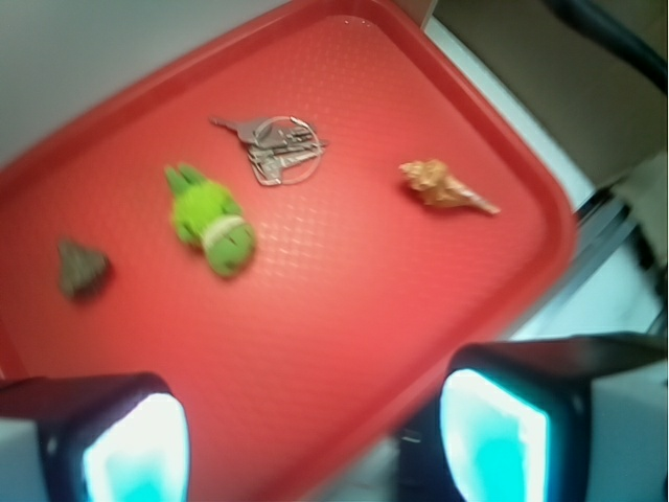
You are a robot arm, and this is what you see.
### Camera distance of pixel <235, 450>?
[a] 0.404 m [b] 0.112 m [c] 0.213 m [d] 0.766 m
[c]

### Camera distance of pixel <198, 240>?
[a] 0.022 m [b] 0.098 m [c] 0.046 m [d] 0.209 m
[d]

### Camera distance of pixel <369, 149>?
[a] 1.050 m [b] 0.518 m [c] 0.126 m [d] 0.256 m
[d]

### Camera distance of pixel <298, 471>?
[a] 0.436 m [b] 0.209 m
[b]

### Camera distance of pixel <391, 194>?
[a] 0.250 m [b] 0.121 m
[a]

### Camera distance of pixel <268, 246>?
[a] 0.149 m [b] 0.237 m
[b]

